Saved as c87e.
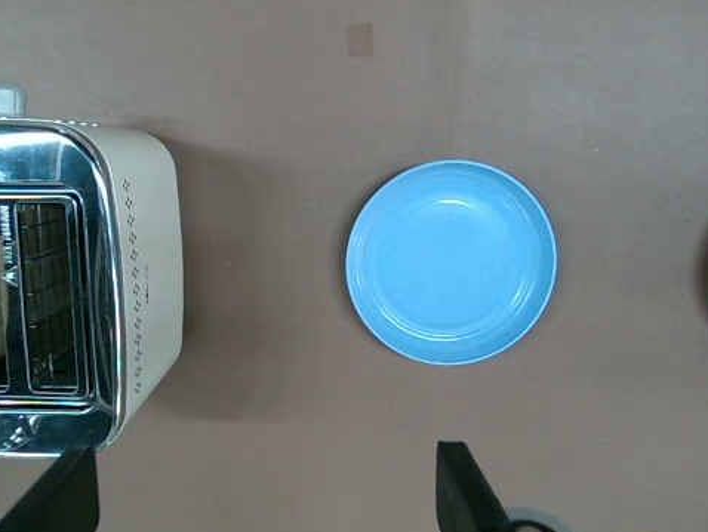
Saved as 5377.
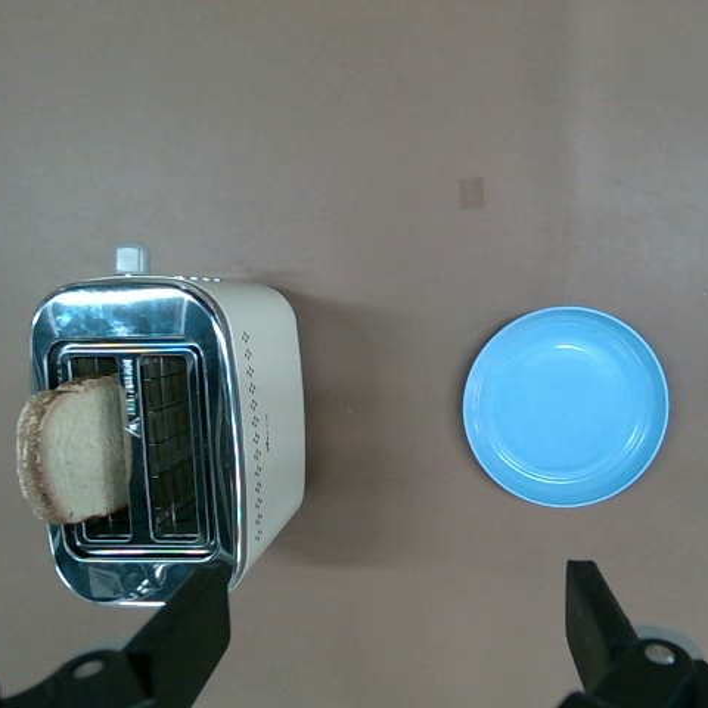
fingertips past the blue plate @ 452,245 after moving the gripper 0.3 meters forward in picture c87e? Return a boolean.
false
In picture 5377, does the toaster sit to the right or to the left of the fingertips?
left
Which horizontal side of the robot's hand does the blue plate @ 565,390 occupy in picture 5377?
right
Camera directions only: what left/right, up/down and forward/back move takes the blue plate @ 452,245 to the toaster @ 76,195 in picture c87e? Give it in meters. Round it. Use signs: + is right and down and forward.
(-0.30, -0.03, -0.16)
